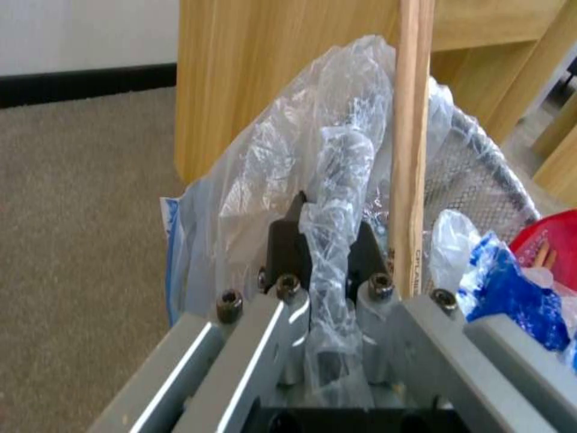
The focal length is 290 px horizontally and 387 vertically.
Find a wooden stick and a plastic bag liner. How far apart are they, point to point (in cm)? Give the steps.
Wooden stick: pixel (413, 53), depth: about 12.4 cm
Plastic bag liner: pixel (321, 140), depth: about 13.3 cm
Offset in the image plane: about 4.7 cm
Depth offset = 13.3 - 12.4 = 0.9 cm
Total distance = sqrt(offset in the image plane^2 + depth offset^2) = sqrt(4.7^2 + 0.9^2) = 4.8 cm
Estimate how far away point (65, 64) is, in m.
0.60
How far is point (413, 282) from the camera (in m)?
0.13
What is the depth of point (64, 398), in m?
0.36
